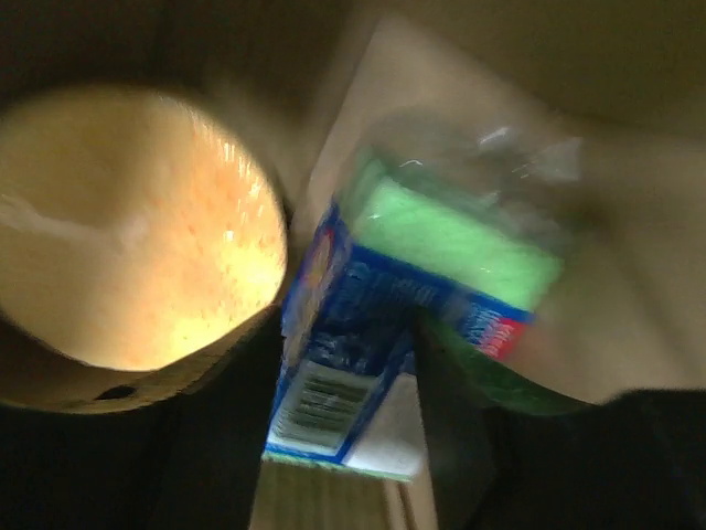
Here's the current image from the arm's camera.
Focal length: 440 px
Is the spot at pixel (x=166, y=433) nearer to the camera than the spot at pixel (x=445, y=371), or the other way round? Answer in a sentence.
That's the spot at pixel (x=166, y=433).
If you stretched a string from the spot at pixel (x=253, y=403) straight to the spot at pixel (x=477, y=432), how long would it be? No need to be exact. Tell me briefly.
About 67 mm, straight-line.
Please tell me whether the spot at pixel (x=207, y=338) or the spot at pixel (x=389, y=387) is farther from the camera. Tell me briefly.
Looks like the spot at pixel (x=207, y=338).
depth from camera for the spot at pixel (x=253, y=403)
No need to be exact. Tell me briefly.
117 mm, roughly.
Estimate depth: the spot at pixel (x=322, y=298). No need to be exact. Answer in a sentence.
The depth is 143 mm.
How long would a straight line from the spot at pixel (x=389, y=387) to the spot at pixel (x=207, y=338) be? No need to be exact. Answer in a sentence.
It comes to 83 mm.
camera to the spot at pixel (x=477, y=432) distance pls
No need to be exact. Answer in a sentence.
That's 71 mm.
